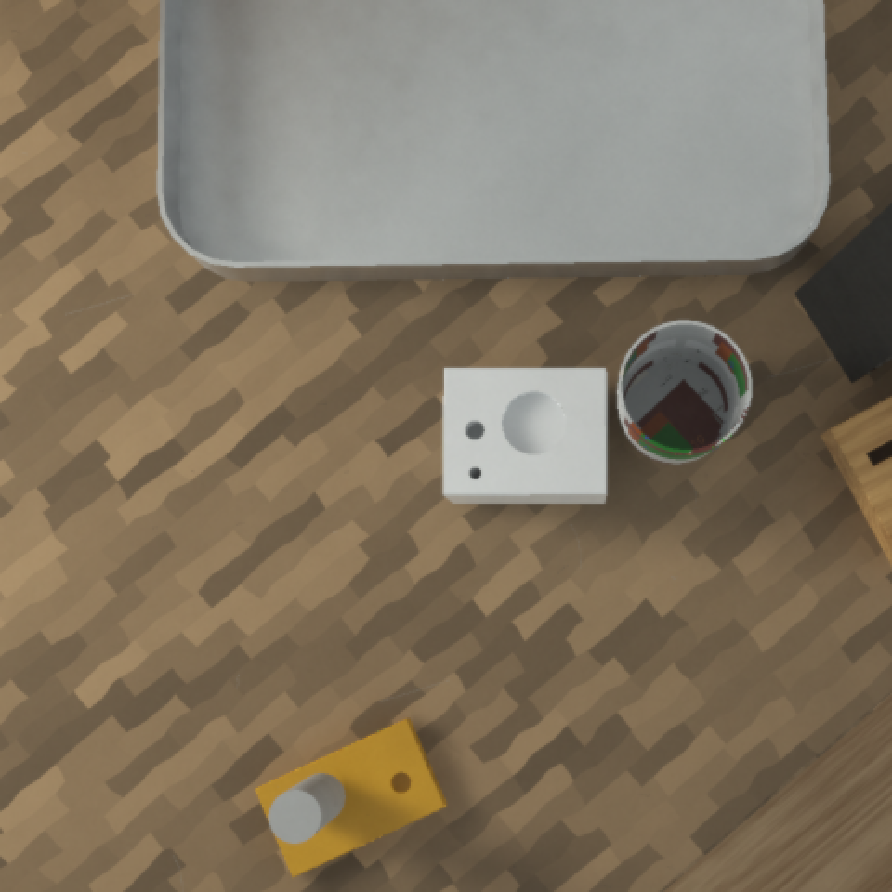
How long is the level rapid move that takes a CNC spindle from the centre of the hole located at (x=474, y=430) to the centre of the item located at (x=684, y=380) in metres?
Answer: 0.095 metres
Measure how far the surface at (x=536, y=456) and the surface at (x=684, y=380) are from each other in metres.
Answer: 0.100 metres
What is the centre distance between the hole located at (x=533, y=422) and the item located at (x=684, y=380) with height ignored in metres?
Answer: 0.068 metres
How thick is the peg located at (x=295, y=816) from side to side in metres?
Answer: 0.022 metres
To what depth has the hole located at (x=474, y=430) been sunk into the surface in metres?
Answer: 0.013 metres
